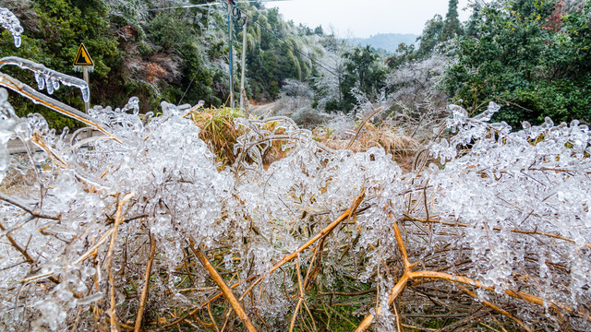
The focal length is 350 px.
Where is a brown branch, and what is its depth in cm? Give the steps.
Pixel: (312, 240)
Edge pixels: (240, 297), (365, 195)
Apparent size = √((365 − 240)² + (297 − 195)²) = 161 px
Physical size ≈ 50.0 cm
Depth = focal length × physical size ÷ apparent size = 350 × 50.0 ÷ 161 = 108.7 cm
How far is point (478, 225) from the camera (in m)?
1.049
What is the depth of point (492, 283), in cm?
103.1
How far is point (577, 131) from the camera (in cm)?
109.1
